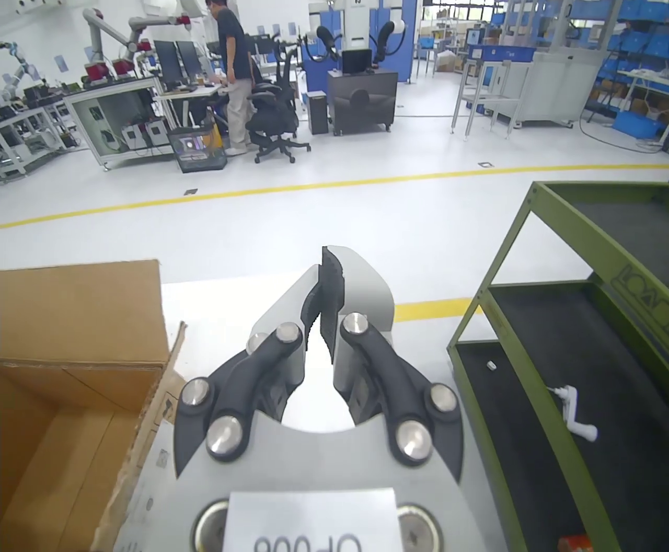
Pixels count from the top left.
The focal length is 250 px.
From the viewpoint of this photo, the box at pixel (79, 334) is 0.28 meters away.
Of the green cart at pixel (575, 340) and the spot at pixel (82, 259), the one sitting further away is the spot at pixel (82, 259).
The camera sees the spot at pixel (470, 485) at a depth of 0.74 meters.
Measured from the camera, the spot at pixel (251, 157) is 2.95 meters away.
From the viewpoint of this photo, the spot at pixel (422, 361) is 1.07 meters away.
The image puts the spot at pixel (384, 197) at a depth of 2.08 meters.
